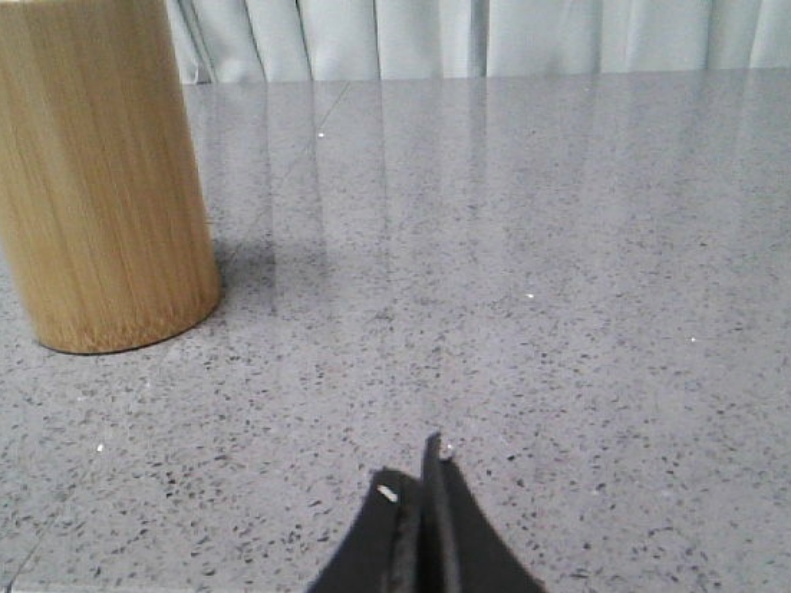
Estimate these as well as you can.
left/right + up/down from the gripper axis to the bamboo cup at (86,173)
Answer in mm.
In the gripper's own frame, pointing the fingers straight at the bamboo cup at (86,173) calls for a shift of 116 mm to the left and 34 mm up.
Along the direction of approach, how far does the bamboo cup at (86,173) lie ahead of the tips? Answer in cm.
Roughly 15.4 cm.
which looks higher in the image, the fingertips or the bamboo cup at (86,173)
The bamboo cup at (86,173) is higher in the image.
